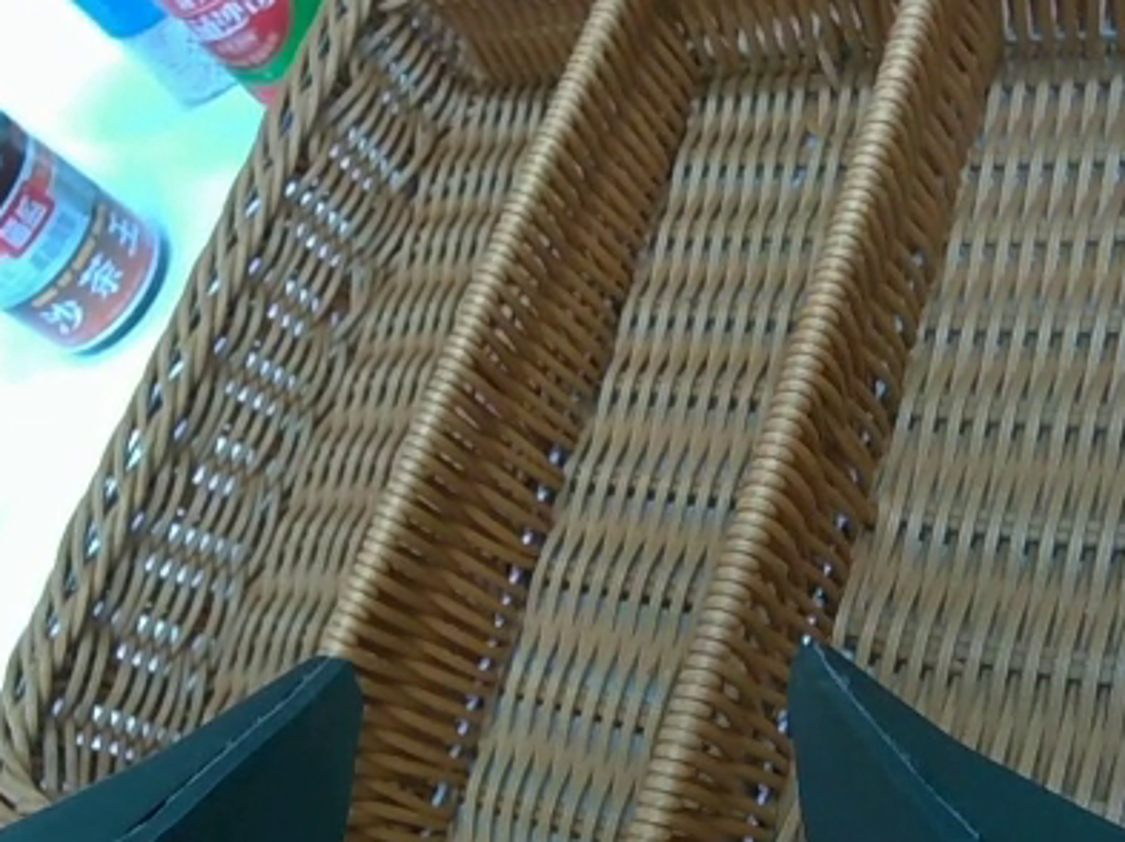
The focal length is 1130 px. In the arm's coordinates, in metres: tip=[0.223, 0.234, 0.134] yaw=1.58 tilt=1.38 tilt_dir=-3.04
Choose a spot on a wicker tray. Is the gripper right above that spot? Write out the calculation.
Wicker tray: at (931, 256)
Going straight down, the gripper lands at: (819, 837)
Gap right in the image ≈ 0.045 m
Gap up in the image ≈ 0.127 m
Image right, in the arm's axes = (cos(yaw), sin(yaw)) = (cos(1.58), sin(1.58)) = (-0.009, 1.000)
Image up, in the arm's axes = (-sin(yaw), cos(yaw)) = (-1.000, -0.009)
Move = gap right × image right + gap up × image up = 0.045 × (-0.009, 1.000) + 0.127 × (-1.000, -0.009) = (-0.127, 0.044) m
Goal = tip + move = (0.223, 0.234) + (-0.127, 0.044) = (0.096, 0.278) m
Distance to move = √((-0.127)² + 0.044²) = 0.134 m
Lined up (within 0.02 m)? 0.134 ≥ 0.02, so no
